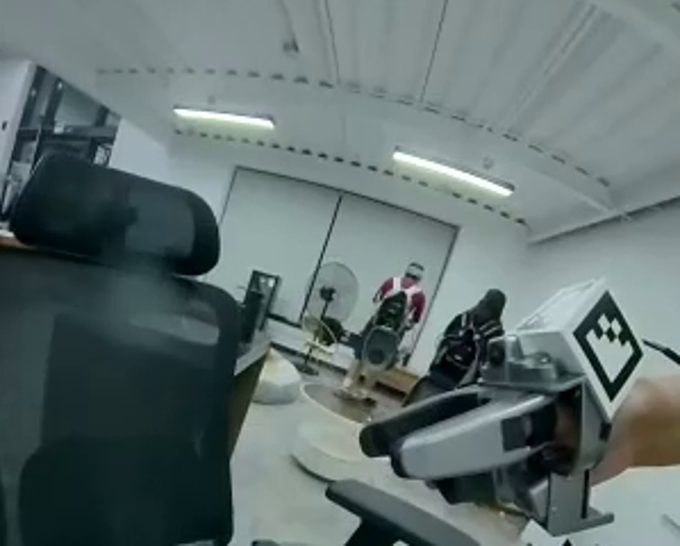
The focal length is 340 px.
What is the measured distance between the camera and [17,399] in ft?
0.986

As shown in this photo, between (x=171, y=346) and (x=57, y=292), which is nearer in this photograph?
(x=57, y=292)

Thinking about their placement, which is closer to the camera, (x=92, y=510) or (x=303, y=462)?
(x=92, y=510)

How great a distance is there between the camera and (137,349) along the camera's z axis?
0.478 m

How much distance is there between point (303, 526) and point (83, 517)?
1.289m

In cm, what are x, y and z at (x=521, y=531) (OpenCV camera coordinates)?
(143.8, 168.9, 201.0)

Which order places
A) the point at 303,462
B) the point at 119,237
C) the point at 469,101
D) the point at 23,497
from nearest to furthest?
the point at 23,497 → the point at 119,237 → the point at 303,462 → the point at 469,101

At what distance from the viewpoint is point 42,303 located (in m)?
0.372

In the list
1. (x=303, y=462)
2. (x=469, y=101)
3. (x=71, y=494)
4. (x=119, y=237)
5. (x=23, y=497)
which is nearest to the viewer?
(x=23, y=497)

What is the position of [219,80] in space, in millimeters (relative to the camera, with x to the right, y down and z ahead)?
(-1136, -2103, 3473)

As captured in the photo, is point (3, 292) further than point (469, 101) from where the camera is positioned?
No

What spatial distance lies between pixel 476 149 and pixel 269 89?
6.646 feet

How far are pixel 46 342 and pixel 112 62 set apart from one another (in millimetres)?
4242

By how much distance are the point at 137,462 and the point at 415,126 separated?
11.578 ft

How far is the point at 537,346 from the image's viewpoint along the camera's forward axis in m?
0.254

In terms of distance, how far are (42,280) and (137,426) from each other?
0.900 feet

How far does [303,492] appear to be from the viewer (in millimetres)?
1567

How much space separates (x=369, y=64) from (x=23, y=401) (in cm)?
324.5

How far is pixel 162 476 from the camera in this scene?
435 mm

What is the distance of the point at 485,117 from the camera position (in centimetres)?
309.8

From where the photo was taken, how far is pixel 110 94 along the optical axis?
364.4cm

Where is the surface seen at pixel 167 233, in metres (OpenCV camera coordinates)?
(-0.295, -0.083, 0.565)

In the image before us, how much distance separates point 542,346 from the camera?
0.249m
